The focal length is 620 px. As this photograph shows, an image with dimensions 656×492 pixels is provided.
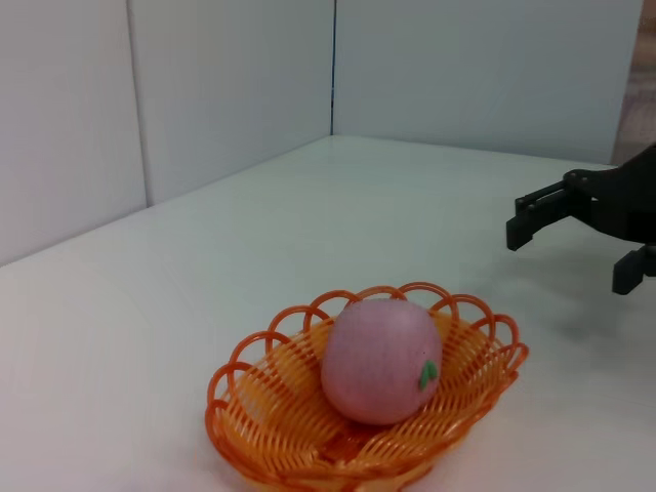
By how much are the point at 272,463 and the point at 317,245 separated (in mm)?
277

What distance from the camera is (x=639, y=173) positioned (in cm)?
38.8

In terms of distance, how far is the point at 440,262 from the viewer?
1.628 feet

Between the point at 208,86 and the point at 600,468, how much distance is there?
0.506 meters

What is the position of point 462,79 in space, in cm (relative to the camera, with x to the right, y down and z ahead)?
(18.2, -21.8, 80.5)

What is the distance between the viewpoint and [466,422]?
0.257 metres

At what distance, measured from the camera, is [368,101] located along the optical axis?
863mm

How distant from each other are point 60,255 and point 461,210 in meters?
0.365

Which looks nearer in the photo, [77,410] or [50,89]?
[77,410]

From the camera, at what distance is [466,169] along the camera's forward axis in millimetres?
748

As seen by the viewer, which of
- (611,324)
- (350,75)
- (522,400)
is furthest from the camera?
(350,75)

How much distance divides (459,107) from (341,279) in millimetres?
441

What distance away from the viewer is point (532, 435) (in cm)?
30.8

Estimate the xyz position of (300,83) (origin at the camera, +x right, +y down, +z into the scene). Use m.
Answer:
(-0.025, -0.212, 0.797)

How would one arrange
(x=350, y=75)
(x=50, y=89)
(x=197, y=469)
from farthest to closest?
(x=350, y=75)
(x=50, y=89)
(x=197, y=469)

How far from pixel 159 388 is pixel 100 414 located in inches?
1.28

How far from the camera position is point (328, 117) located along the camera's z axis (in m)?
0.879

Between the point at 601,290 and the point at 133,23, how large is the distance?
436 millimetres

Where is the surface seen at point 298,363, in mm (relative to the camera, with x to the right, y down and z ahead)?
(-11, 59, 324)

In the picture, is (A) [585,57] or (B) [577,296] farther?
(A) [585,57]

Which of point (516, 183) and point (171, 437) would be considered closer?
point (171, 437)

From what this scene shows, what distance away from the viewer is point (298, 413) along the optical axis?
0.999 feet

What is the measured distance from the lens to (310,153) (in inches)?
32.11
